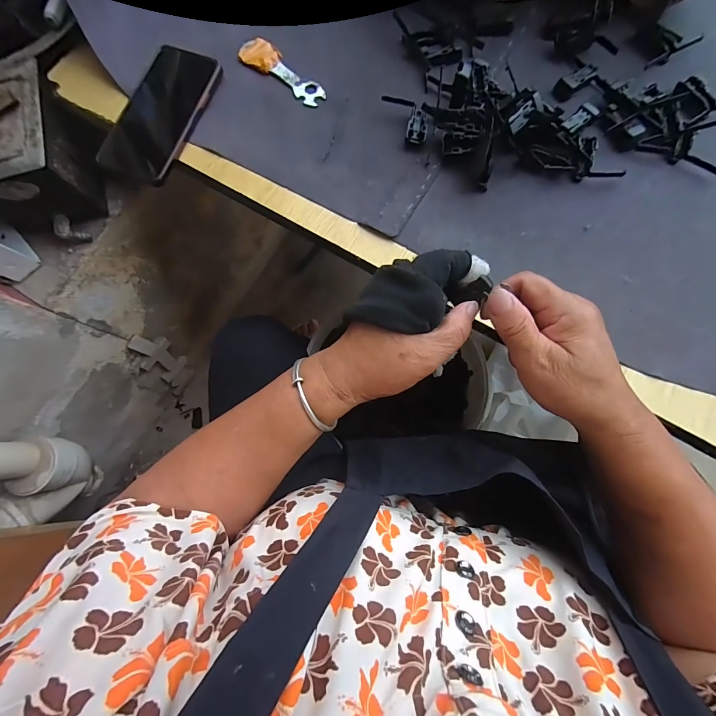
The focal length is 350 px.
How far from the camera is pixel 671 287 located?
332 millimetres

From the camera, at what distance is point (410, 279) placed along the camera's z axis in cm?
21.6

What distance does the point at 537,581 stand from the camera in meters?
0.23

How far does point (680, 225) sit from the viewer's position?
348mm

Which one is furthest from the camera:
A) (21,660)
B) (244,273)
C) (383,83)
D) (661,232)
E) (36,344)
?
(244,273)

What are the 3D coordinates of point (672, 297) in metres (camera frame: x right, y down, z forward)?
(0.298, -0.057, 0.329)

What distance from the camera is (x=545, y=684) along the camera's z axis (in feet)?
0.57

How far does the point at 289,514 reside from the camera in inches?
9.52

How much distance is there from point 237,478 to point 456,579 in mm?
161

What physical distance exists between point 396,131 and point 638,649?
0.46 m

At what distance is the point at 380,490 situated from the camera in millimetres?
253

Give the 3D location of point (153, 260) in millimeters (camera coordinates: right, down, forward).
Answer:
(-336, -160, 573)

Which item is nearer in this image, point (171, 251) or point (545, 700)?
point (545, 700)

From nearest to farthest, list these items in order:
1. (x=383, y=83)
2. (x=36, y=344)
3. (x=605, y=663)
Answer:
(x=605, y=663), (x=383, y=83), (x=36, y=344)

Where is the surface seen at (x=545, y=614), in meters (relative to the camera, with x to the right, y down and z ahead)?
(0.113, 0.154, 0.209)

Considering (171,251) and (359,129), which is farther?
(171,251)

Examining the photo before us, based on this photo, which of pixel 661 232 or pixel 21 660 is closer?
pixel 21 660

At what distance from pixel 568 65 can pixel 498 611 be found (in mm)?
545

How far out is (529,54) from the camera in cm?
40.3

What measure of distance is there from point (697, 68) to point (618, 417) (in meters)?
0.45

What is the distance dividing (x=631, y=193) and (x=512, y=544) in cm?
36.1

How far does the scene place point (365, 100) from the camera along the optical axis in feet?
1.28

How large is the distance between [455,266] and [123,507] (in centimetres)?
28.0
